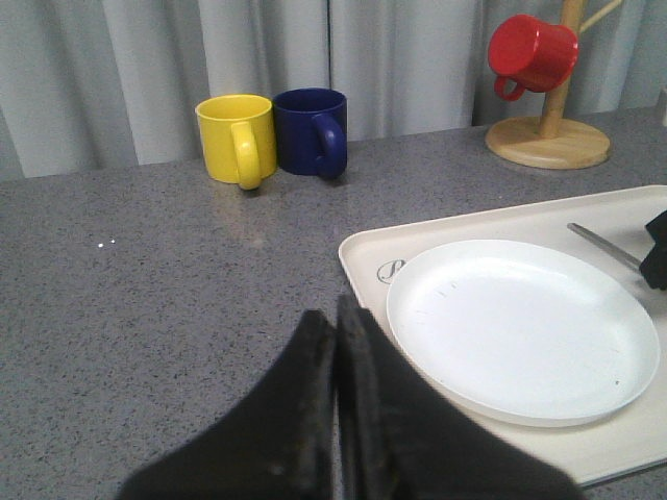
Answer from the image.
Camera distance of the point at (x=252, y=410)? 7.6 cm
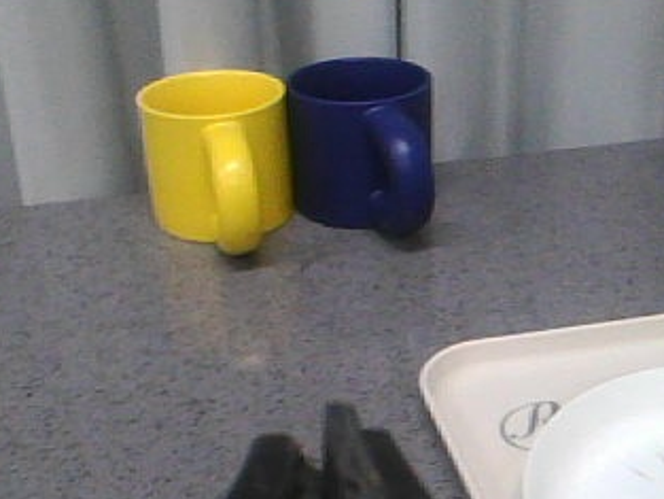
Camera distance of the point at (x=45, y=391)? 48.6 cm
